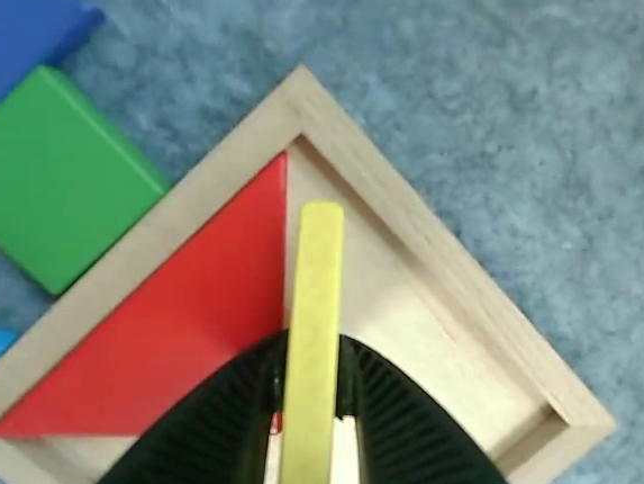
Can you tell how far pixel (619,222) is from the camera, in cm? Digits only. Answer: 12.8
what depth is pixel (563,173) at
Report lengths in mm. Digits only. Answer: 125
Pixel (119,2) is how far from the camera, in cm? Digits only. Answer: 11.3
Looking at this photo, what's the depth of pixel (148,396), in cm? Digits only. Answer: 12.2
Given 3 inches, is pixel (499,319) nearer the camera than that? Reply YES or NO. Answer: NO
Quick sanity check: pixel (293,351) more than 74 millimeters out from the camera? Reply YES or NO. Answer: YES
